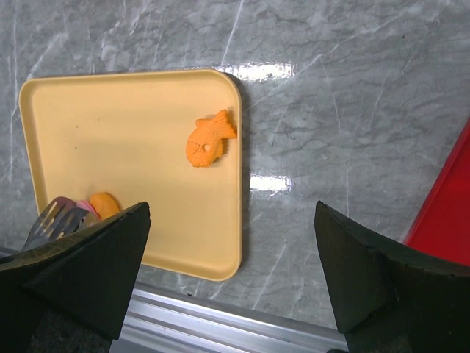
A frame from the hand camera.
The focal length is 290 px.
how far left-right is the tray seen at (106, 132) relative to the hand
left: 15.5 centimeters

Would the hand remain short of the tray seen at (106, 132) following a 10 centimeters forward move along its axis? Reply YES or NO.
YES

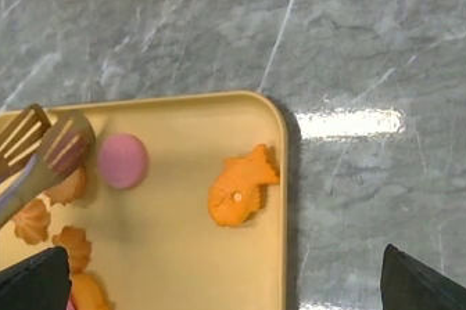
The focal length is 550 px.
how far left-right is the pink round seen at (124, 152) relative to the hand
left: 8.8 centimeters

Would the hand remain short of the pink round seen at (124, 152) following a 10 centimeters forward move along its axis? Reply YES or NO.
YES

